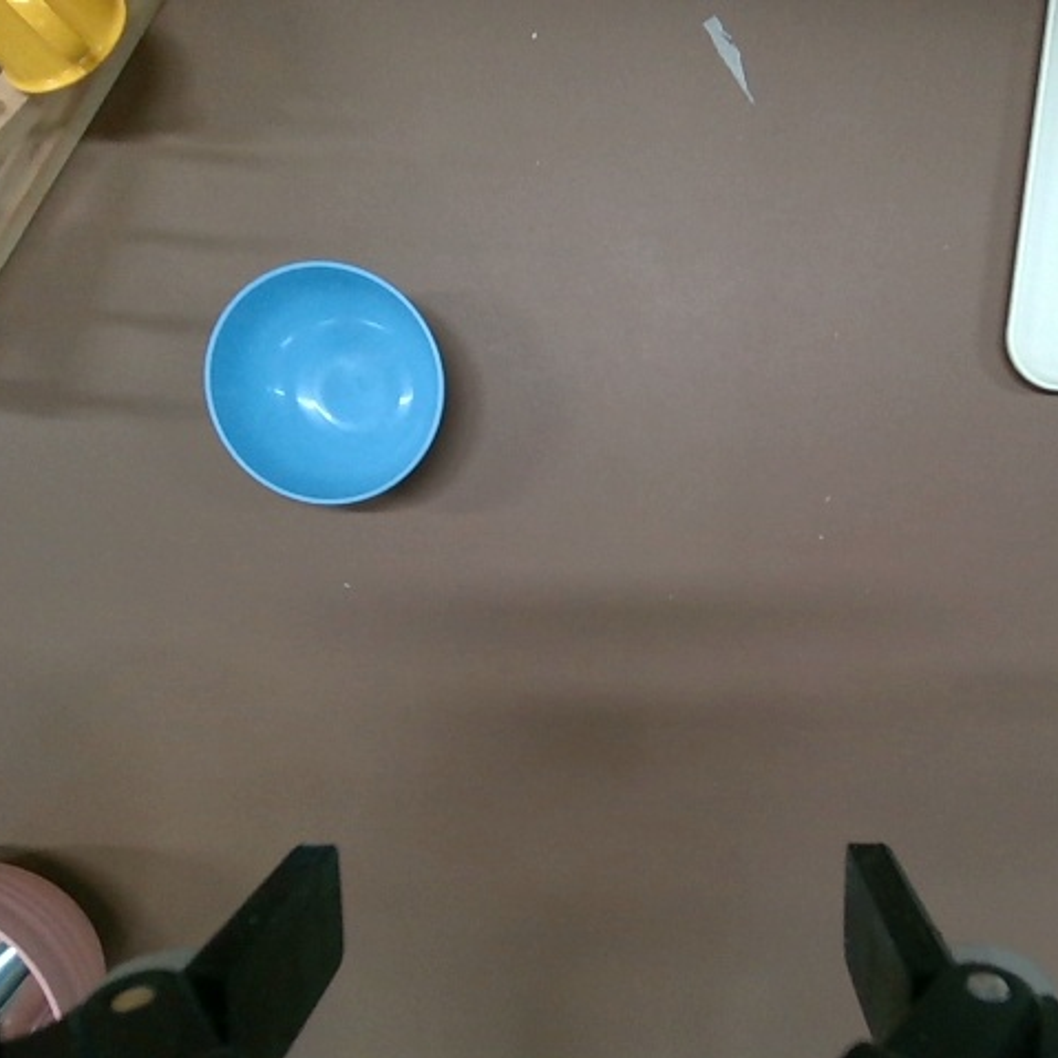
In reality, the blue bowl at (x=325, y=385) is 13.2cm wide.
